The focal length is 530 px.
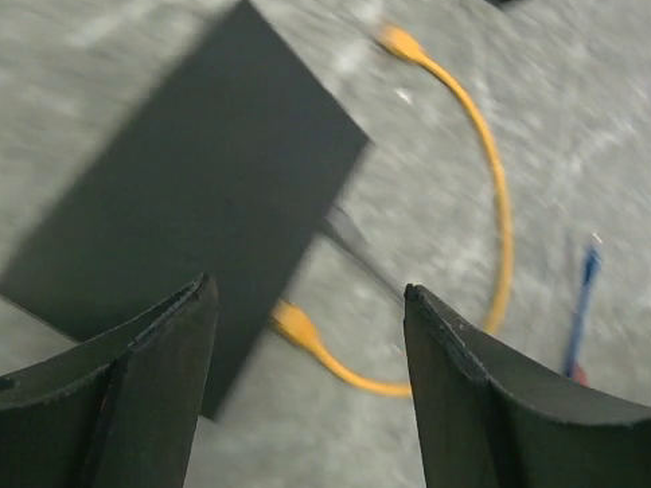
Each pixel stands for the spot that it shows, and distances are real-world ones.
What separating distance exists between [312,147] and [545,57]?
0.307 metres

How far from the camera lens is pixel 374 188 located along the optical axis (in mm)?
312

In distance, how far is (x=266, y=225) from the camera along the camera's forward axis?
233 millimetres

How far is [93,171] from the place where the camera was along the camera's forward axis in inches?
7.38

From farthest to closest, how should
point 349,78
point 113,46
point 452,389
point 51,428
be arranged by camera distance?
point 349,78 → point 113,46 → point 452,389 → point 51,428

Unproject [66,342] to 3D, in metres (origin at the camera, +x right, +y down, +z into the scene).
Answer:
(-0.100, 0.038, 0.203)

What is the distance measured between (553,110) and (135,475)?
46.2cm

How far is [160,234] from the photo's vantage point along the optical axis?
20.2 centimetres

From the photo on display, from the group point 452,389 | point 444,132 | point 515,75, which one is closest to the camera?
point 452,389

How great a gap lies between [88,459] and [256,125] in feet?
0.585

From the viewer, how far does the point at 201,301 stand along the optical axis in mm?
133

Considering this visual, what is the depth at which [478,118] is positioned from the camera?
376 mm

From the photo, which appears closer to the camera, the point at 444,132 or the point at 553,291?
the point at 444,132

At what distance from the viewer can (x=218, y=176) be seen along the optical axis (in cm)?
21.9

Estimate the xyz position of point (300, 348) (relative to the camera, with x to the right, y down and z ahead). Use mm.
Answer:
(-13, 54, 272)

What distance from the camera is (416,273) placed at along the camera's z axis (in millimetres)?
331

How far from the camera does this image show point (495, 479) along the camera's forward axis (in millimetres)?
71

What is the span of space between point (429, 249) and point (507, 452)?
0.916 ft

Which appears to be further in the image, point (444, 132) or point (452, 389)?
point (444, 132)

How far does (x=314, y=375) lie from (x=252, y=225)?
9.4cm

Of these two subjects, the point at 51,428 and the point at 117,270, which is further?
the point at 117,270

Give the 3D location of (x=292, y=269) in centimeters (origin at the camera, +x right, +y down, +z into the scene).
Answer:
(-1.5, 1.1, 24.1)

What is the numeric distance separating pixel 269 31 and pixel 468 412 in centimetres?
20.5
